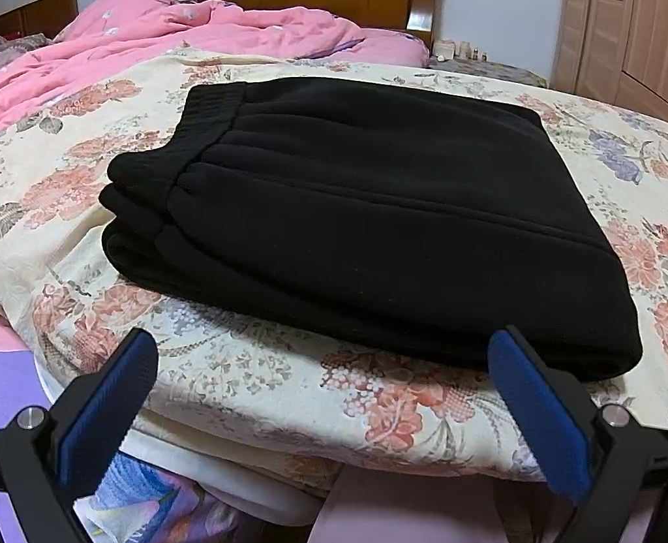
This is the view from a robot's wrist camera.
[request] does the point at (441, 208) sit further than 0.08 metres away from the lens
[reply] Yes.
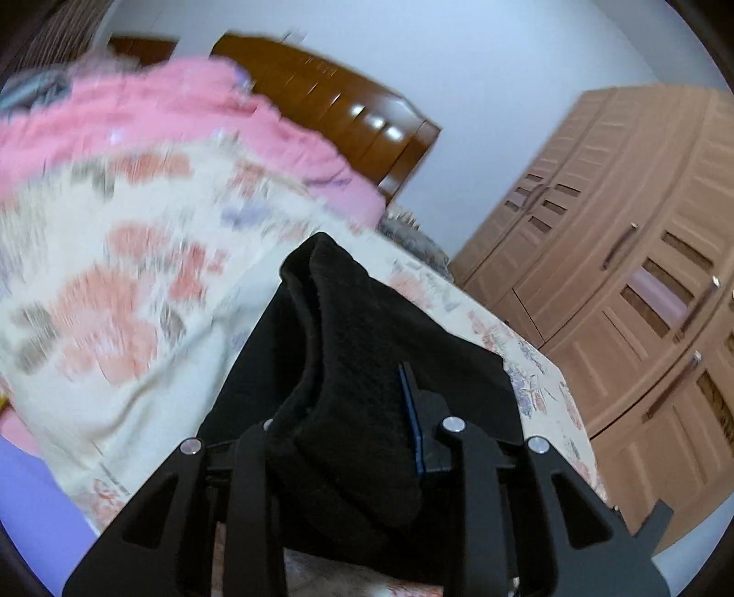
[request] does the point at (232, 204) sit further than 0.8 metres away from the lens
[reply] No.
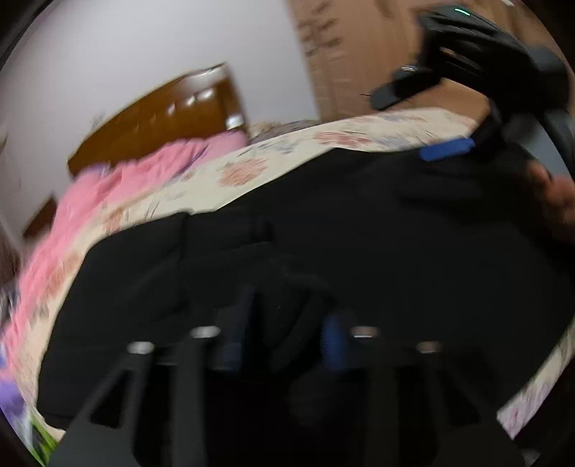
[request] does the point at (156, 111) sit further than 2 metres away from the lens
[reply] No.
